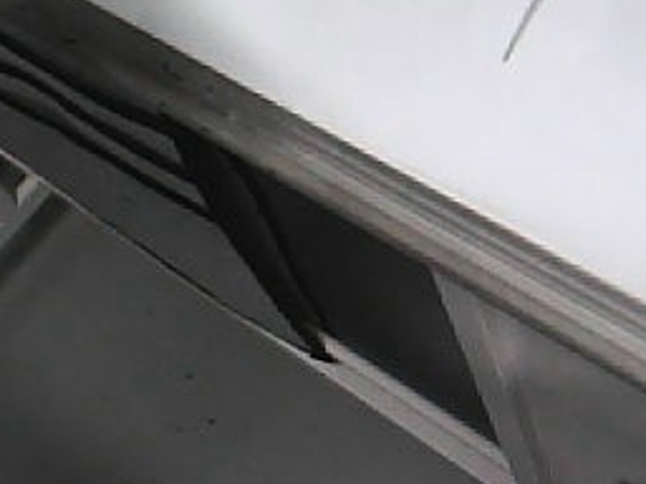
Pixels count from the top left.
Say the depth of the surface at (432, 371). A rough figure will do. That's 639 mm.
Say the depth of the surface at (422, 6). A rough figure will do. Maybe 313 mm.
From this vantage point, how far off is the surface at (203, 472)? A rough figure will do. The surface at (203, 472) sits about 1270 mm away.
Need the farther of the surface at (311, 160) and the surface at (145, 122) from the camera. I'd go with the surface at (145, 122).
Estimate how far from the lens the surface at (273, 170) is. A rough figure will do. Maybe 354 mm.
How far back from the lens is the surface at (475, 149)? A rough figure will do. Roughly 314 mm from the viewpoint.
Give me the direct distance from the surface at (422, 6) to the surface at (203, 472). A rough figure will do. Estimated: 1014 mm.
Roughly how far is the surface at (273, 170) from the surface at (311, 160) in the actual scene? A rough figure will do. Around 14 mm, point to point.
